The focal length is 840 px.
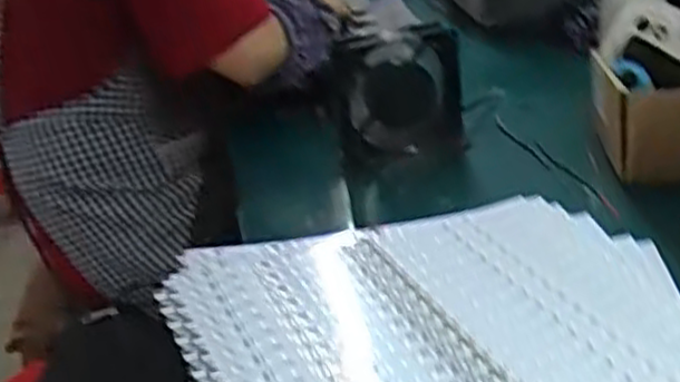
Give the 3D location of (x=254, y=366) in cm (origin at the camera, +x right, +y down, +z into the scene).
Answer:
(-4.8, 10.0, 48.5)

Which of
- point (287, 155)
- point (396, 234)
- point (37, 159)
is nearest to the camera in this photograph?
point (396, 234)

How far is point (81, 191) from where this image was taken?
1039mm

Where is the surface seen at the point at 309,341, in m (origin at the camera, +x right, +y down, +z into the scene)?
(-0.018, 0.090, 0.508)

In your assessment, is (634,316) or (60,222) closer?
(634,316)

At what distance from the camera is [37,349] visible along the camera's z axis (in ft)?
3.729

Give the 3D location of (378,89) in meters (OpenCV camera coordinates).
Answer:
(0.040, -0.102, 0.858)

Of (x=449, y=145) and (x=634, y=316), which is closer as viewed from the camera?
(x=634, y=316)

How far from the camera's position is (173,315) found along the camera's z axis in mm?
528

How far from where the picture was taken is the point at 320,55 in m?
0.979

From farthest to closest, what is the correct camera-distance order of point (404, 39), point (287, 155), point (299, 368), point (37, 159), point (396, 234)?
1. point (37, 159)
2. point (287, 155)
3. point (404, 39)
4. point (396, 234)
5. point (299, 368)

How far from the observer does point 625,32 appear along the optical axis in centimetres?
84.3

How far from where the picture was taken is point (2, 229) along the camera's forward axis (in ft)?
8.477

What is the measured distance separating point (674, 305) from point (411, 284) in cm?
17.3

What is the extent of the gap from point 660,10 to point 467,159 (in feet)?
0.810

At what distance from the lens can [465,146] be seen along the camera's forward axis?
892 millimetres

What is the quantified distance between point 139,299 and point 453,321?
590 mm

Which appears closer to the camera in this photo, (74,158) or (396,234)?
(396,234)

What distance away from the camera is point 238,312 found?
530mm

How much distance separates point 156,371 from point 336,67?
1.171 ft

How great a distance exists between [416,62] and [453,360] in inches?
17.21

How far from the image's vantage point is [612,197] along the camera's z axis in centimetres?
73.9

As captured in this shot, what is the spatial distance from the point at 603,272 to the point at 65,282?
2.439 feet
